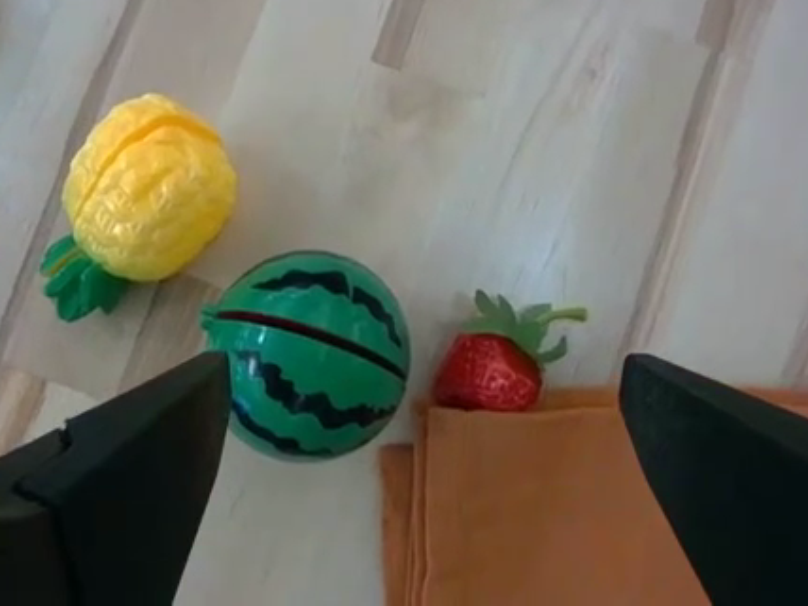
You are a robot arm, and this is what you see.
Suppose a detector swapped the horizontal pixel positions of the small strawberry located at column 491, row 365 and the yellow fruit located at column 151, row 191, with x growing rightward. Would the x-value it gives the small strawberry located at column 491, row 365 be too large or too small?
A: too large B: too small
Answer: B: too small
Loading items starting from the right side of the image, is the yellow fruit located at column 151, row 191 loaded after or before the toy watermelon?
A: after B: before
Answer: A: after
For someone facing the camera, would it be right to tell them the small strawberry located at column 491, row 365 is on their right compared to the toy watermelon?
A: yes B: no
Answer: B: no
